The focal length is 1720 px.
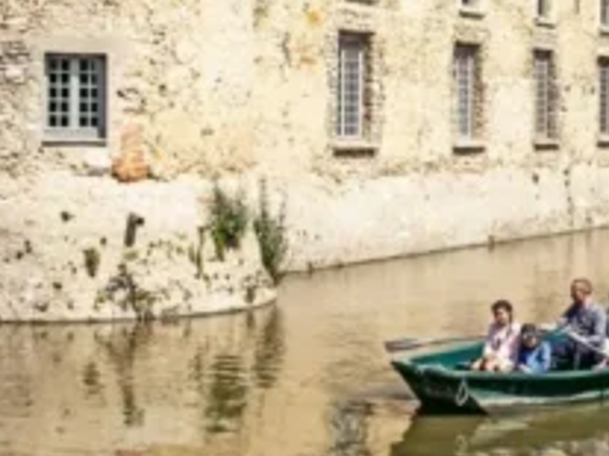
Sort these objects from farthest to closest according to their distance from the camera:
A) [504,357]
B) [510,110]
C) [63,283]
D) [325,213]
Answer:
[510,110] → [325,213] → [63,283] → [504,357]

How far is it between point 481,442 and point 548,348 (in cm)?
201

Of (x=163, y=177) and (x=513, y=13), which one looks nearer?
(x=163, y=177)

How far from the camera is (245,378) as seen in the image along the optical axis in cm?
1703

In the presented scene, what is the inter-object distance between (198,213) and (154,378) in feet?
14.6

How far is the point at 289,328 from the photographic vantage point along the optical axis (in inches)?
795

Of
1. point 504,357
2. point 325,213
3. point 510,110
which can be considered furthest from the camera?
point 510,110

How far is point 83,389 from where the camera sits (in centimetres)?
1649

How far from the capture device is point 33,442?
14253mm

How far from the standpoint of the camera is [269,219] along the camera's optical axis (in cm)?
2382

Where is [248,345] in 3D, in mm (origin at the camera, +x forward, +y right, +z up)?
(18971, -602, -1284)

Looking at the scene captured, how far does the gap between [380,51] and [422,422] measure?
12718 millimetres

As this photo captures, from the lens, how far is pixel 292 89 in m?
24.9

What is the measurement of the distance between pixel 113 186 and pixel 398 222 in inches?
309

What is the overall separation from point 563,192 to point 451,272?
746 centimetres

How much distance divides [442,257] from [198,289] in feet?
24.9

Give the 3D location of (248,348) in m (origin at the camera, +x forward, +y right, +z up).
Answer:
(18.78, -0.60, -1.30)

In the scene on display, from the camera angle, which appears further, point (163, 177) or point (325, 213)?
point (325, 213)

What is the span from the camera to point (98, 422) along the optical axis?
15.0 m

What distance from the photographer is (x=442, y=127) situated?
2850 cm

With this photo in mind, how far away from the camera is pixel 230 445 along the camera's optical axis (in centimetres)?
1407

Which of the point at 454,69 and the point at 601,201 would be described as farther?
the point at 601,201

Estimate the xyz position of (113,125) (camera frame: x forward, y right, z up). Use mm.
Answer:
(20567, -2252, 1223)
